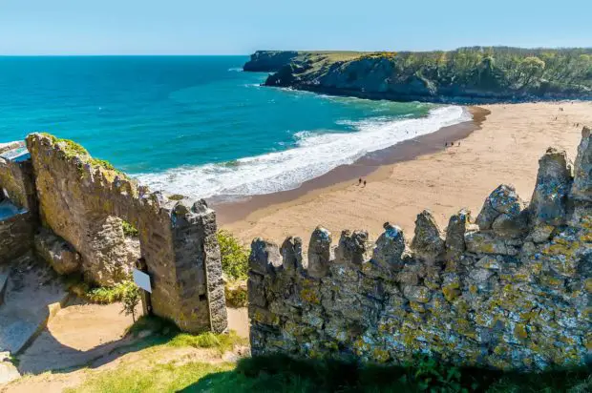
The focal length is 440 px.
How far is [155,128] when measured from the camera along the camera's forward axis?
179 ft

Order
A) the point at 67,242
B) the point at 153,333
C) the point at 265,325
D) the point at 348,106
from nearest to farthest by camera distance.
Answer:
the point at 265,325, the point at 153,333, the point at 67,242, the point at 348,106

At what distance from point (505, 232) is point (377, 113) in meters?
64.8

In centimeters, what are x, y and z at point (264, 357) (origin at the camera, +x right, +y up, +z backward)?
(-48, -250, -684)

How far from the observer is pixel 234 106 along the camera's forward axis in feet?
244

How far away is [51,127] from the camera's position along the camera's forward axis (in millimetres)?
55625

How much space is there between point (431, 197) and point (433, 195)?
62 cm

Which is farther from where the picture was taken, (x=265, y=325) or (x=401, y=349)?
(x=265, y=325)

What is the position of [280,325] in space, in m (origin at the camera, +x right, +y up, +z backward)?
(-0.23, -1.92, -6.52)

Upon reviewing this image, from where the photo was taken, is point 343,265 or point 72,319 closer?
point 343,265

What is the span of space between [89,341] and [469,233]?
35.2ft

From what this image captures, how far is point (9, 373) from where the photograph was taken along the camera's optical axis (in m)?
9.71

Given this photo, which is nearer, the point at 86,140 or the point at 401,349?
the point at 401,349

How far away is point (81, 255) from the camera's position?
538 inches

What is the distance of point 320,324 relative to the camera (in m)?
5.97

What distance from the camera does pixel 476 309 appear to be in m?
4.61

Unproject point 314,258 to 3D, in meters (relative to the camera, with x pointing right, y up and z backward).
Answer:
(0.24, -0.81, -5.71)

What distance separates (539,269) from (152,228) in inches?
331

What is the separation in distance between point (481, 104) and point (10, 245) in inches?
2960

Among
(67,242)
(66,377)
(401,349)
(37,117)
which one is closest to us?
(401,349)

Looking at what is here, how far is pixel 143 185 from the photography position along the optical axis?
10.5 meters

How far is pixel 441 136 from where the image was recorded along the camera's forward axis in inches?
1890

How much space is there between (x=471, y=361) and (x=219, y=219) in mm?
22727
